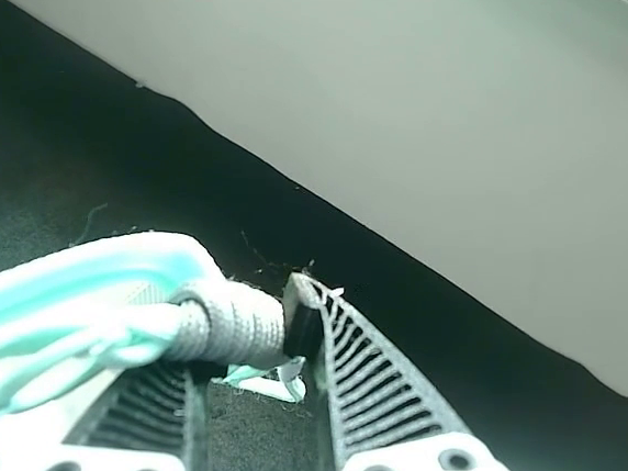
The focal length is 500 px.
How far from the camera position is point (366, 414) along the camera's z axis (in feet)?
0.296

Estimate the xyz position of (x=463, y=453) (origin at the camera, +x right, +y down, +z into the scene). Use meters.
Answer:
(0.023, 0.034, 0.080)

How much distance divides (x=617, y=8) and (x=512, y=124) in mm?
74

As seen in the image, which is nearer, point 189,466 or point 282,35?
point 189,466

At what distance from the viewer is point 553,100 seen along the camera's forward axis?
10.49 inches

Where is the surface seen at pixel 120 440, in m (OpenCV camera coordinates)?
(-0.032, 0.033, 0.081)

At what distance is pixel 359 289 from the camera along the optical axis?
31.1 centimetres

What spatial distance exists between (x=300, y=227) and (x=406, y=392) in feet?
0.756

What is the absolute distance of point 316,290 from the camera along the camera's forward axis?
0.128 m

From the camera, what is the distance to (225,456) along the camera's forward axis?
9.48 inches

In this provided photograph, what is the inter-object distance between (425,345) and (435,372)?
0.017 meters

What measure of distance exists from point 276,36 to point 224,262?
138mm

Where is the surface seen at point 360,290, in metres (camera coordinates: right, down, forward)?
(0.029, 0.034, 0.311)

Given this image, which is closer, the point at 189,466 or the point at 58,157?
the point at 189,466

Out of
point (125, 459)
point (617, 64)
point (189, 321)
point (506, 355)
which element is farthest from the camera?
point (506, 355)

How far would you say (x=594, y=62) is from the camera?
247mm

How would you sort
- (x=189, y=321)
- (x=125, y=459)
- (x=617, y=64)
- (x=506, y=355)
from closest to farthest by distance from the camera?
(x=125, y=459) < (x=189, y=321) < (x=617, y=64) < (x=506, y=355)

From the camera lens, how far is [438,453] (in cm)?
7.9

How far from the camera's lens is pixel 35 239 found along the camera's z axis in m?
0.265

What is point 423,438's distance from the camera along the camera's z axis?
84mm

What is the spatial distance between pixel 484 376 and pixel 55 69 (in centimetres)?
33.9

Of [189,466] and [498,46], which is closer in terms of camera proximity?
[189,466]

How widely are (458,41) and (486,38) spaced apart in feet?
0.046
